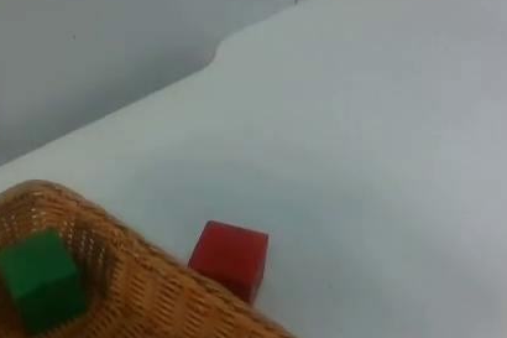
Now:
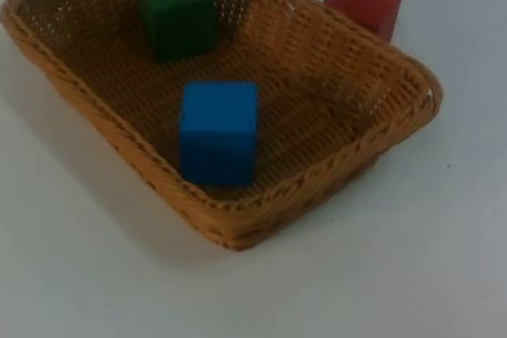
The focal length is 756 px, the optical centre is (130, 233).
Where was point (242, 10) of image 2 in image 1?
[110, 268]
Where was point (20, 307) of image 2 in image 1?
out of view
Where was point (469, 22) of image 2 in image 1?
[335, 238]
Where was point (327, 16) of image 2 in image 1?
[198, 286]
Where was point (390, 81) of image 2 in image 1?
out of view
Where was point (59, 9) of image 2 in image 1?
out of view
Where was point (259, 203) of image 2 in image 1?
out of view
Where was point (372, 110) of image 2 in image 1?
out of view
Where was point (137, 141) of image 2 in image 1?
out of view
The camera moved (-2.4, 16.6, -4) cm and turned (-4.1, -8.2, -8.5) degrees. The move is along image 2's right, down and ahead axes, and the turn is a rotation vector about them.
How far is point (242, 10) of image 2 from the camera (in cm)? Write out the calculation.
Match in image 1: (110, 268)
Lens distortion: small
With the camera's turn undone = (110, 268) rotated by (4.1, 8.2, 8.5) degrees = (217, 219)
Parallax in y = 219 - 10 = 209 px
Pixels from centre = 219 - 233 = -14 px
Depth = (focal length × move down - pixels from centre × move ahead) / parallax = (756 × 16.6 - (-14) × (-4)) / 209 = (12549.6 - 56) / 209 = 12493.6 / 209 = 59.8 cm
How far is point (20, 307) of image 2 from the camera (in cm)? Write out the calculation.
Match in image 1: out of view, so can't triangulate
Depth by eye ≈ 47.9 cm
